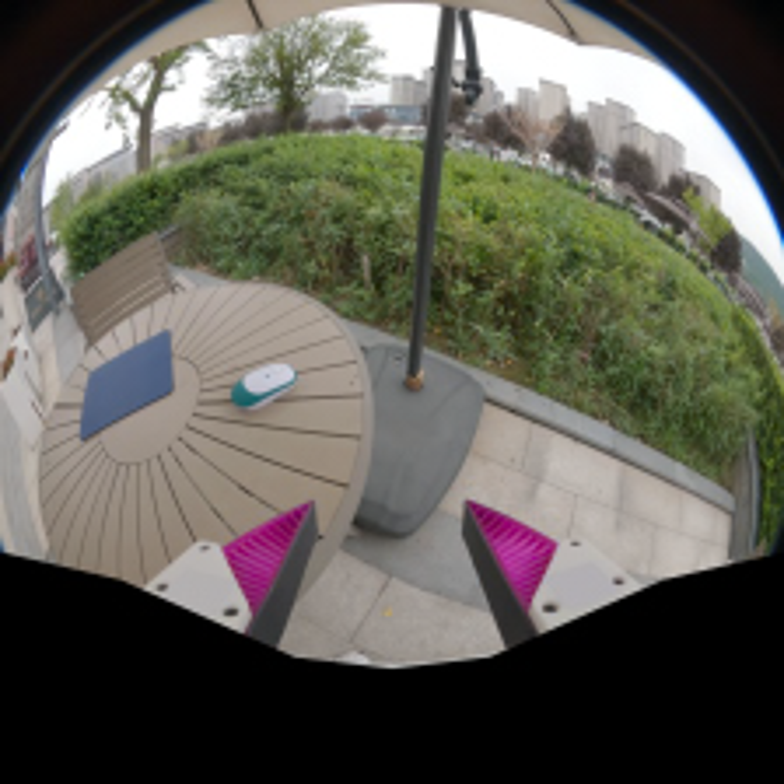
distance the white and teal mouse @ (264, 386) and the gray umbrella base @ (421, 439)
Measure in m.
Taking depth into account, the white and teal mouse @ (264, 386) and the gray umbrella base @ (421, 439) are 0.822 m apart.

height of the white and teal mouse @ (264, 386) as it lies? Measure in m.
The white and teal mouse @ (264, 386) rises 0.029 m from the table.

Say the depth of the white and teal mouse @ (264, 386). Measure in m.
Relative to the camera, the white and teal mouse @ (264, 386) sits at a depth of 0.414 m.

